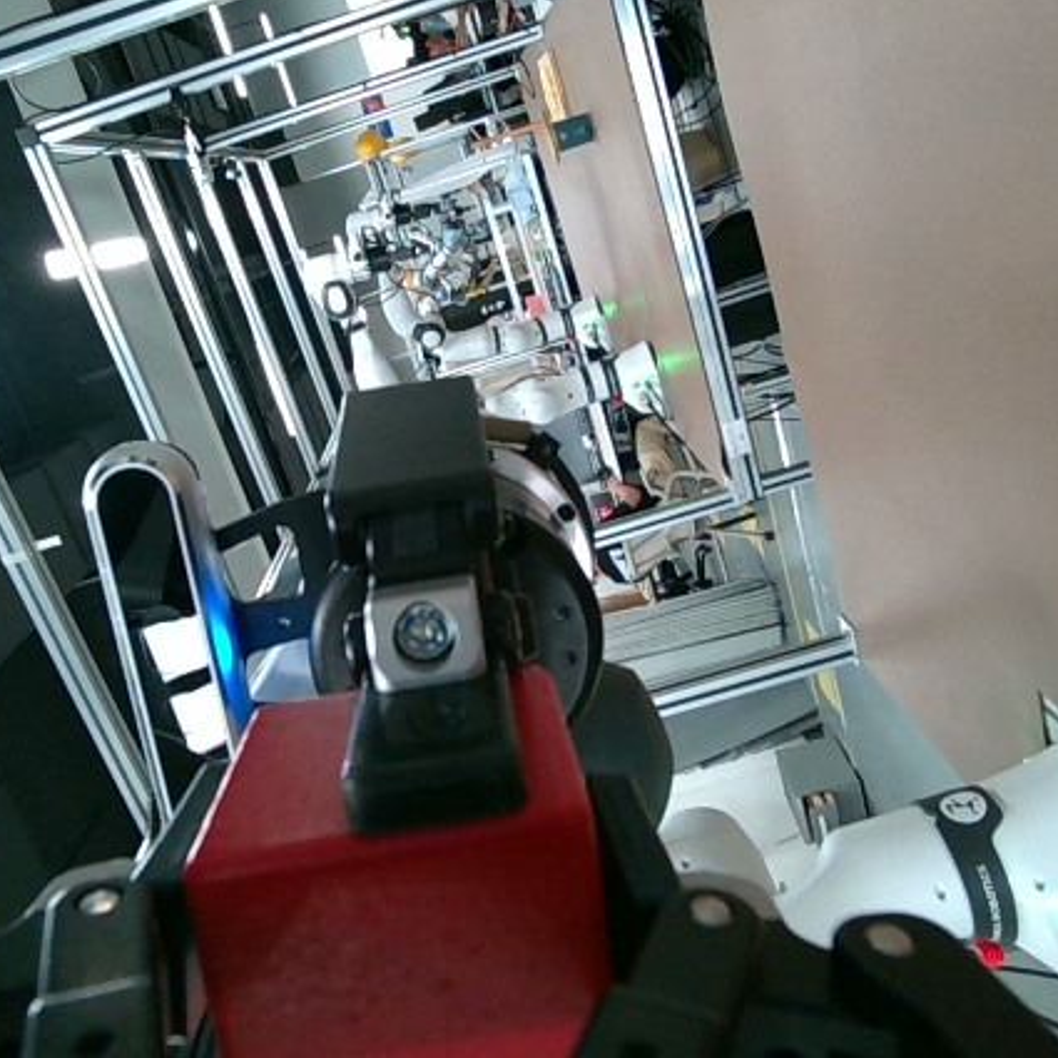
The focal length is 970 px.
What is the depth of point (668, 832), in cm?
105.1
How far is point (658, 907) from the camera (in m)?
0.116
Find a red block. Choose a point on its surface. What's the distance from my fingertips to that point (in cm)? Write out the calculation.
Where the fingertips would meet: at (428, 815), depth ~ 16.4 cm
Red block: at (454, 939), depth ~ 11.9 cm
Ahead = object depth - fingertip depth = 11.9 - 16.4 = -4.5 cm
Right of the fingertips ~ 0.6 cm
Down from the fingertips ~ -0.1 cm
Straight-line distance = sqrt(ahead**2 + right**2 + down**2) = sqrt((-4.5)**2 + 0.6**2 + (-0.1)**2) = 4.5 cm
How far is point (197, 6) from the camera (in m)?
1.220
